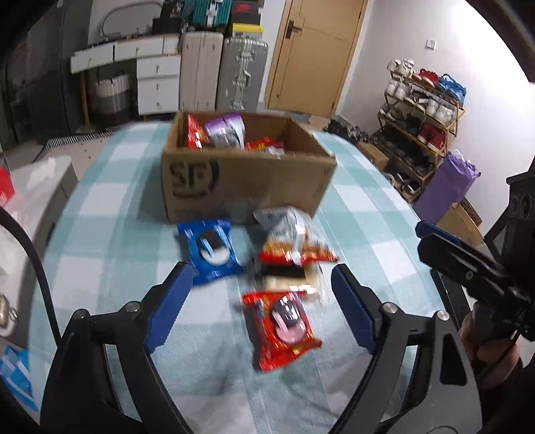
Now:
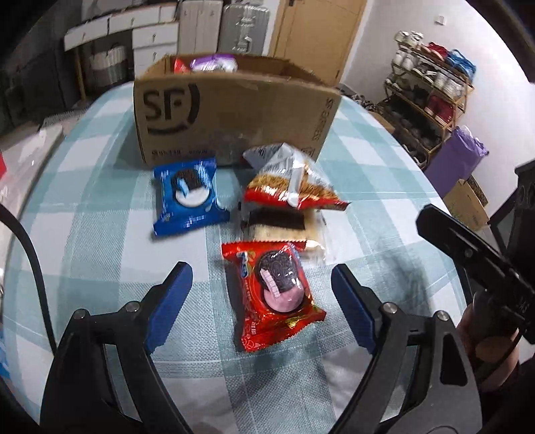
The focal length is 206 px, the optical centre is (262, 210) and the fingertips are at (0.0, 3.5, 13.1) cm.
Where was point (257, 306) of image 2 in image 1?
[271, 338]
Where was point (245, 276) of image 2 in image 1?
[261, 318]
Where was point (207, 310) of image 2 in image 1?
[231, 343]
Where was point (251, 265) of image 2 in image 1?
[266, 310]
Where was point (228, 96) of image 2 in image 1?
[243, 170]
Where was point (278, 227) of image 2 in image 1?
[283, 277]
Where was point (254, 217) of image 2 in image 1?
[265, 270]
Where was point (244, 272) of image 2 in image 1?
[261, 315]
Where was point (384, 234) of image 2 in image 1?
[373, 276]
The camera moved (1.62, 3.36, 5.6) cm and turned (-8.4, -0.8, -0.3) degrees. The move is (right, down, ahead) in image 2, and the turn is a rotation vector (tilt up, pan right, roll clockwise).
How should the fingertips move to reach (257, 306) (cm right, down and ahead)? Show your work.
In image 1: (271, 338)
Lens distortion: too large to triangulate
Estimated depth ≈ 14.3 cm
Right of the camera ≈ -0.4 cm
Down from the camera ≈ 7.2 cm
Offset = (right, down, depth) - fingertips = (-0.4, 7.2, 14.3) - (0.0, 3.5, 13.1) = (-0.4, 3.7, 1.2) cm
Between the fingers? no
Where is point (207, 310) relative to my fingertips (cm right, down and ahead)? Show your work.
In image 1: (231, 343)
Lens distortion: large, but it has little effect on this depth
Without the rotation = (231, 343) rotated by (8.4, 0.8, 0.3) degrees = (236, 303)
Disparity in x = 236 - 207 = 29 px
Pixels from centre = 236 - 262 = -26 px
Depth = (focal length × move right - pixels from centre × move ahead) / disparity = (206 × 1.62 - (-26) × 5.6) / 29 = (333.72 - (-145.6)) / 29 = 479.32 / 29 = 16.5 cm
Right of the camera ≈ -5.0 cm
Down from the camera ≈ 9.0 cm
Offset = (right, down, depth) - fingertips = (-5.0, 9.0, 16.5) - (0.0, 3.5, 13.1) = (-5.0, 5.5, 3.4) cm
Between the fingers? no
